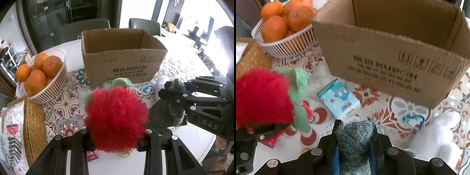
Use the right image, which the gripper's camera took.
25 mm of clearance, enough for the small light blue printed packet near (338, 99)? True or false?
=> False
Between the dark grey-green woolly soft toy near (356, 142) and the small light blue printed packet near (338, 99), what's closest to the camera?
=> dark grey-green woolly soft toy
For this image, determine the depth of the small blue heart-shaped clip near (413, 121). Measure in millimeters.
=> 252
